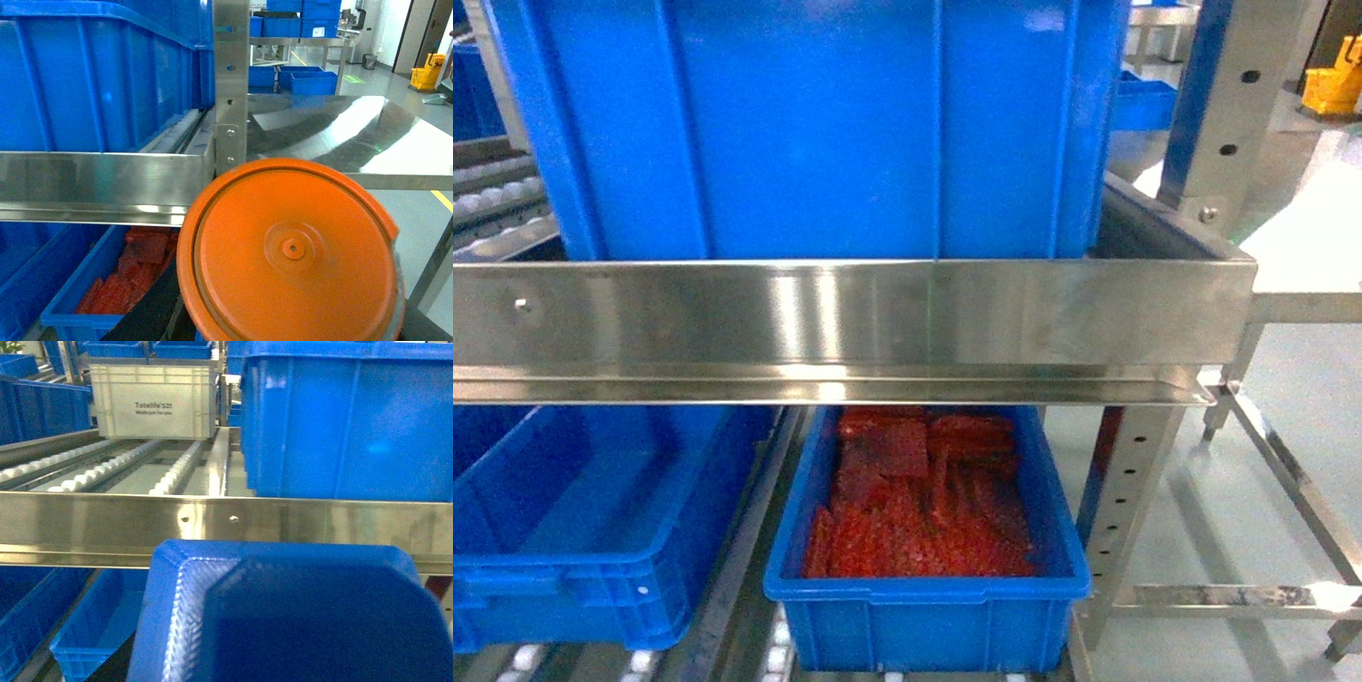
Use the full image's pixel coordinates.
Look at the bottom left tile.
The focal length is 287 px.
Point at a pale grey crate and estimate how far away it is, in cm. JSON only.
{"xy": [156, 401], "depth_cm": 90.0}
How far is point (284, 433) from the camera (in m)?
0.30
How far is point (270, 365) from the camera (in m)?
0.28
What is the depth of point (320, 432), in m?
0.30
